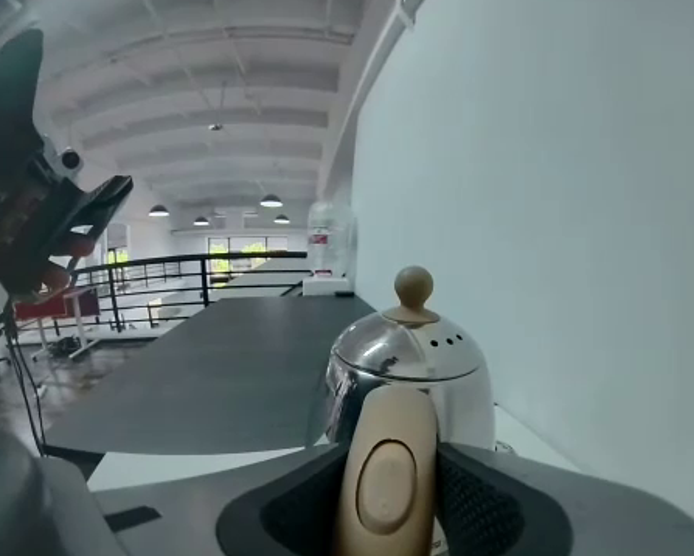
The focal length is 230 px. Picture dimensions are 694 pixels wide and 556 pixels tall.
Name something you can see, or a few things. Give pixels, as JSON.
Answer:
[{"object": "kettle", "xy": [412, 368]}]

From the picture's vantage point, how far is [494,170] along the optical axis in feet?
1.183

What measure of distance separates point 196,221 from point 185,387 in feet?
19.547

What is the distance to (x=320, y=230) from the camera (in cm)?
148.6

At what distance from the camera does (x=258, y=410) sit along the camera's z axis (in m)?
0.324

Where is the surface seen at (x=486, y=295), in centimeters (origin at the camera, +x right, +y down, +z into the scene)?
(24.0, 2.4, 36.0)

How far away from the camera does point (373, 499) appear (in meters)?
0.064

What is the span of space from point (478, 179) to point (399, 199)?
1.381 feet

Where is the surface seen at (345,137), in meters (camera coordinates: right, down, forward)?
(-0.051, -1.376, 2.221)

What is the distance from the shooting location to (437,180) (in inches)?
22.03

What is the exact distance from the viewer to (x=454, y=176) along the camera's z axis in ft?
1.596

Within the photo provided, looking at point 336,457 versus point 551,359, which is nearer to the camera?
point 336,457

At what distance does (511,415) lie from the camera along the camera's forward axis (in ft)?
0.862

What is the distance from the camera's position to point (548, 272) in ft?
0.797

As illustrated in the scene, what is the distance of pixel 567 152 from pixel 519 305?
0.746ft

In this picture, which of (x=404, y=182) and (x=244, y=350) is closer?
(x=244, y=350)

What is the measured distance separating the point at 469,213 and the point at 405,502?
18.87 inches
